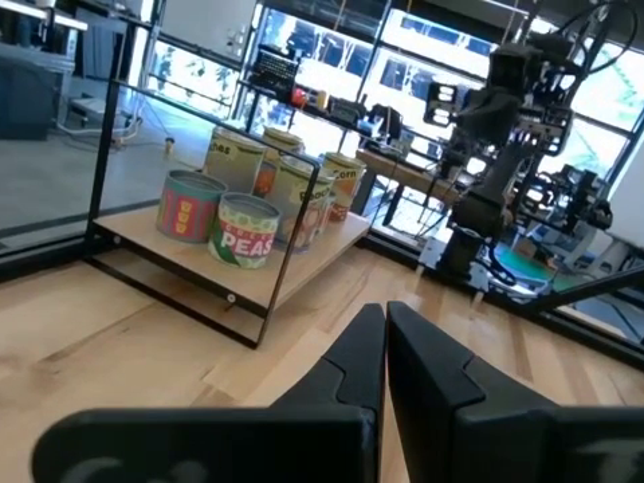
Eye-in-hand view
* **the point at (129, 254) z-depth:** 48 centimetres
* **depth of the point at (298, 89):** 393 centimetres
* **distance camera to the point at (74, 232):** 45 centimetres
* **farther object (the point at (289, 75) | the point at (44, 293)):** The point at (289, 75)
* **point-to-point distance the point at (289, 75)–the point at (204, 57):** 78 centimetres
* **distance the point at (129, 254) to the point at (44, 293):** 11 centimetres
